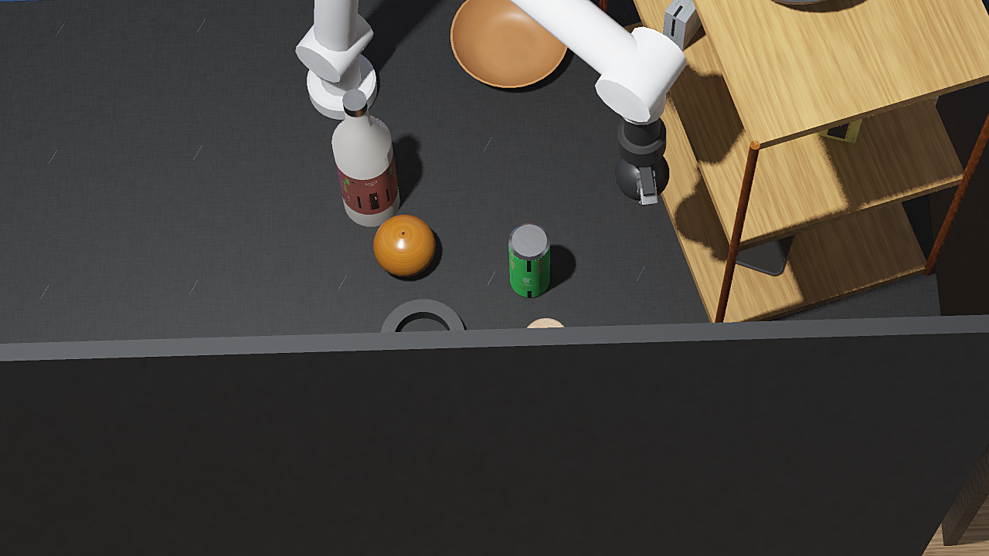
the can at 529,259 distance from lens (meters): 2.82
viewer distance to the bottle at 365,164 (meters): 2.81
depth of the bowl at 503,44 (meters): 3.08
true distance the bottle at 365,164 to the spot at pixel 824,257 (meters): 0.63
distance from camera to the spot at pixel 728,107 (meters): 2.71
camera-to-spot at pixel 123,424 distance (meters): 2.56
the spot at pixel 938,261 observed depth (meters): 3.54
